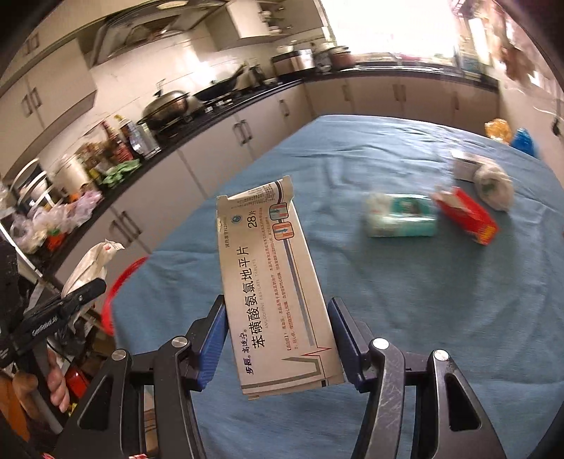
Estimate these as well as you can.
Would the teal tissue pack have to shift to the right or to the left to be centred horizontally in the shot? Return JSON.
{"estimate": "left"}
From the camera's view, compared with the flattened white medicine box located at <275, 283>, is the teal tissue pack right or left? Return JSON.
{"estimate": "right"}
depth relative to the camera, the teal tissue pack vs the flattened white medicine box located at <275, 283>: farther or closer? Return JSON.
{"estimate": "farther"}
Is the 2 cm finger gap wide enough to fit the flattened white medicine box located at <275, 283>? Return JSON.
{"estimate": false}
